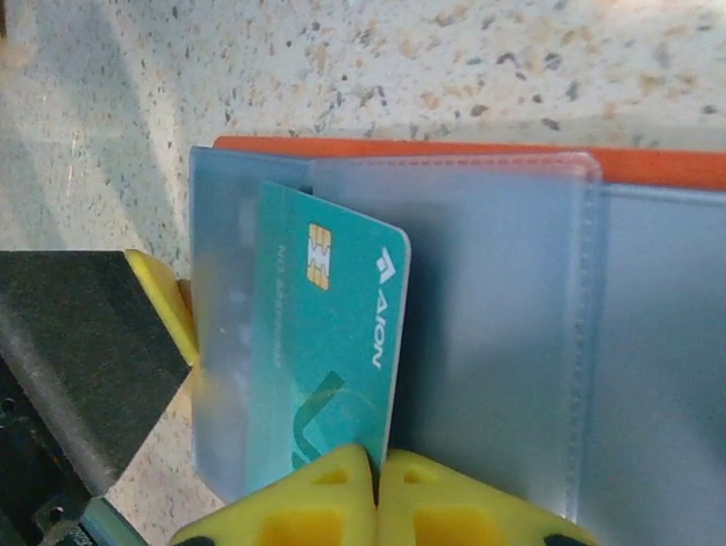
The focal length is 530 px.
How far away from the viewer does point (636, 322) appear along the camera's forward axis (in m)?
0.066

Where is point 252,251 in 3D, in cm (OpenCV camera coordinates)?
(-2.6, -0.5, 12.6)

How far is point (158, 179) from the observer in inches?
7.13

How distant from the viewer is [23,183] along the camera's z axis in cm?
32.7

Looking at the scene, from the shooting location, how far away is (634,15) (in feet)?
0.228

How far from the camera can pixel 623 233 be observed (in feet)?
0.218

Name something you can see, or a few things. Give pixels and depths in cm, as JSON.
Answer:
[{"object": "teal credit card", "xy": [321, 345], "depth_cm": 10.3}]

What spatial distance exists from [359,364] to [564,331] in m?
0.035

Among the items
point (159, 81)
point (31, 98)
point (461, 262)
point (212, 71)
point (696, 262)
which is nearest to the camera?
point (696, 262)

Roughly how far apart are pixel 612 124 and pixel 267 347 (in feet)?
0.277

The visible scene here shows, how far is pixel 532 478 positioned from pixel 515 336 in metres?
0.021

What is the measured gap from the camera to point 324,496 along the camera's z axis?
0.239 ft

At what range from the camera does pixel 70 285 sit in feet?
0.410

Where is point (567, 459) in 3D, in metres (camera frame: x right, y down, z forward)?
(0.029, 0.026, 0.074)

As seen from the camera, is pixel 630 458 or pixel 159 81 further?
pixel 159 81

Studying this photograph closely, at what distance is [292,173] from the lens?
115 millimetres

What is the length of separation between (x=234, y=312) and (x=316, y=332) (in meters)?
0.039

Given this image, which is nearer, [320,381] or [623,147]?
[623,147]
